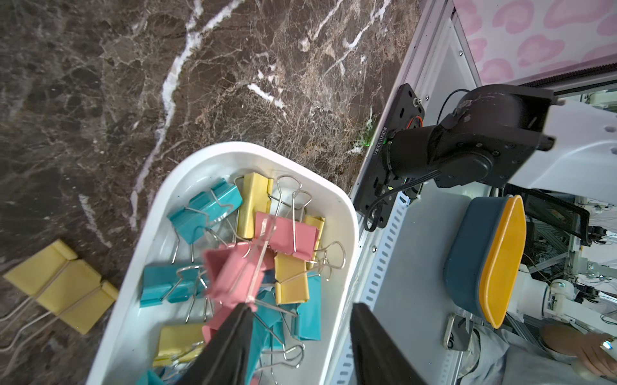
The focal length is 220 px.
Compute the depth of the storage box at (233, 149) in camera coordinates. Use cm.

~12.9 cm.

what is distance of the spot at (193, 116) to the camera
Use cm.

~17.5 cm.

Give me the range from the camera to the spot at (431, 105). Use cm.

~38.0 cm.

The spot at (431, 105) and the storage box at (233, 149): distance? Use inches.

~15.2 in.

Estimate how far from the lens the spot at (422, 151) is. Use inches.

~10.2 in.

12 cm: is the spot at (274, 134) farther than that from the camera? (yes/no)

Yes.

